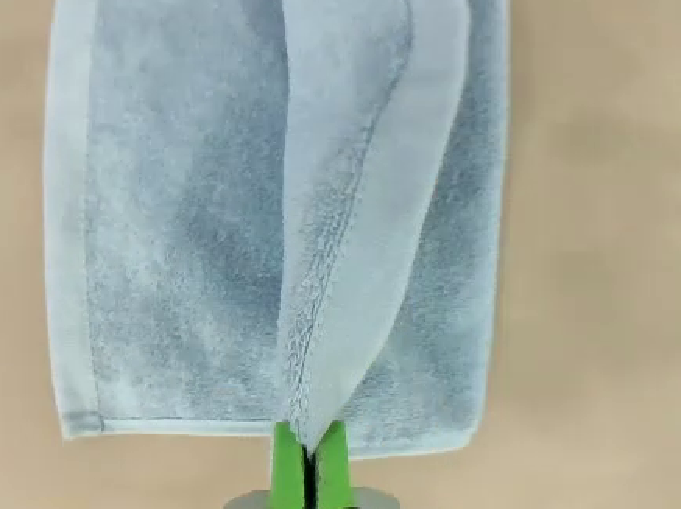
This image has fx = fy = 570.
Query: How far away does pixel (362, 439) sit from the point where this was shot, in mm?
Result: 241
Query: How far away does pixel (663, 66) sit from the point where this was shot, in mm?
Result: 236
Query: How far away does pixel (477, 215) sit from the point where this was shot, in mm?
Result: 231
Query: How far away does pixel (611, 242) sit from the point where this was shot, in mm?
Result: 246
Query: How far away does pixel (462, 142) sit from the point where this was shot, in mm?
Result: 224
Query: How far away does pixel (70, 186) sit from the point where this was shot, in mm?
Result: 202
